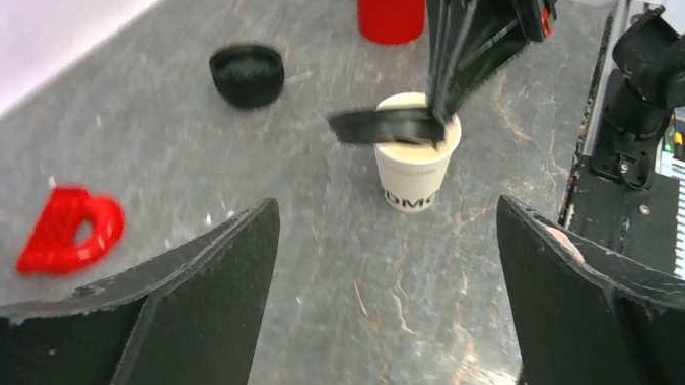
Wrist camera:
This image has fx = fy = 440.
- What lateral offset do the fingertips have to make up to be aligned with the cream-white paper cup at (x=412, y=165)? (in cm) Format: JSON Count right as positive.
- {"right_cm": 2.2}
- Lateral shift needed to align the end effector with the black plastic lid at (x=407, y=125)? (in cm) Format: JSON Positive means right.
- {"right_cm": 1.3}
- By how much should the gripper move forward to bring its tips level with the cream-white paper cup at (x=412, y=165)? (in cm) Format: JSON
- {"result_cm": 16.1}
